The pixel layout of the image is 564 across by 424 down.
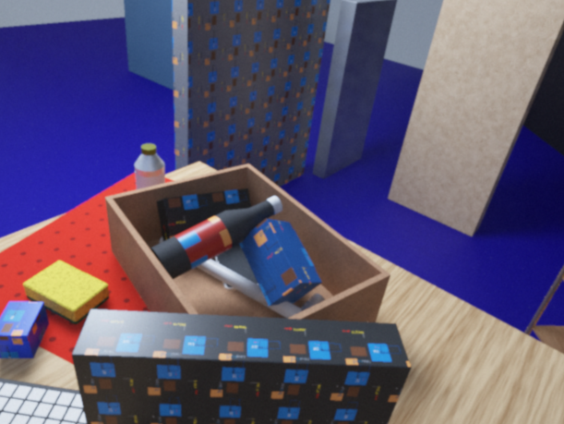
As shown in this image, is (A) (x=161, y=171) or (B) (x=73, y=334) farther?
(A) (x=161, y=171)

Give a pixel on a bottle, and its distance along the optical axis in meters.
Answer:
[211,237], 0.714 meters

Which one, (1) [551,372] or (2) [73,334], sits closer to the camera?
(2) [73,334]

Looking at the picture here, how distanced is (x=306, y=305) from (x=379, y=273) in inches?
5.26

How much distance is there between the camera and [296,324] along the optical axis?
465 millimetres

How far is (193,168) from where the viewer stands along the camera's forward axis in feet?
3.79

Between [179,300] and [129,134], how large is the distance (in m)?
2.37

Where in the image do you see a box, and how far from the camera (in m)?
(280, 262), 0.721 m

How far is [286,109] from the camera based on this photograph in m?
2.16

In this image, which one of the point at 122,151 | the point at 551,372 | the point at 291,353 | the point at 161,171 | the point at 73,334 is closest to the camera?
the point at 291,353

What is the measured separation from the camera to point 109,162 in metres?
2.44

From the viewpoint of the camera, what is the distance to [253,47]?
1.80 meters

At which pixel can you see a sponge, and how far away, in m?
[66, 291], 0.709 m

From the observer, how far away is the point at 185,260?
0.69 m

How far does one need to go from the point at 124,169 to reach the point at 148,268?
184.9cm

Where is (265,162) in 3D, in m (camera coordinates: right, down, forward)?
(-0.082, -0.243, 2.206)

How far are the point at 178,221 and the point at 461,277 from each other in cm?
150.0

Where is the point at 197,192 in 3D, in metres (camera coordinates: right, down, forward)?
(-0.168, -0.038, 0.891)

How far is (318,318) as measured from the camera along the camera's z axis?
2.053 ft

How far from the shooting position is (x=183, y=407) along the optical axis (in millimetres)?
455
